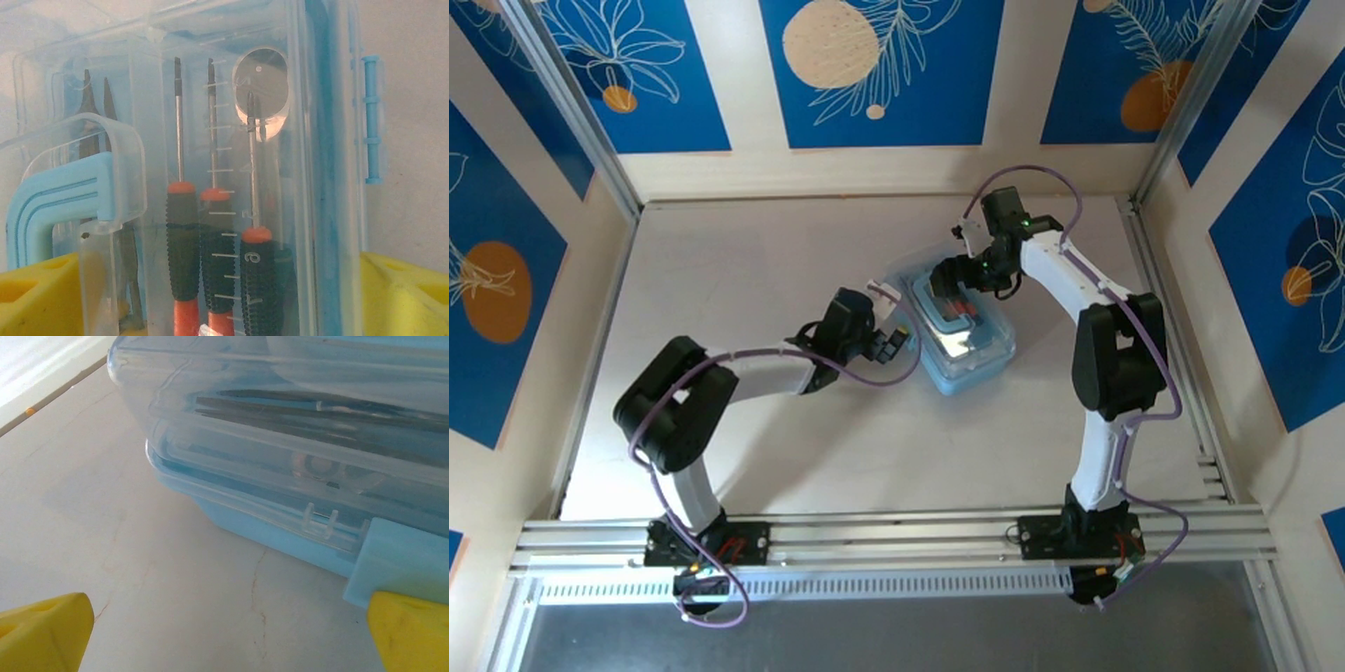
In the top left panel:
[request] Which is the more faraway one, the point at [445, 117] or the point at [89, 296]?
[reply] The point at [445, 117] is more distant.
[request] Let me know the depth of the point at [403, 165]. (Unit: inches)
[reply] Looks like 6.1 in.
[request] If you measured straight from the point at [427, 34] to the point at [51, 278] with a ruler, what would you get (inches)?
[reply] Around 8.1 in, point to point.
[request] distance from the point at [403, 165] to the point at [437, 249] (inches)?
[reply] It comes to 2.0 in.
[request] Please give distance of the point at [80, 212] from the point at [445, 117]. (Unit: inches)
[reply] Approximately 7.2 in.
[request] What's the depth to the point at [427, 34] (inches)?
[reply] Looks like 6.0 in.
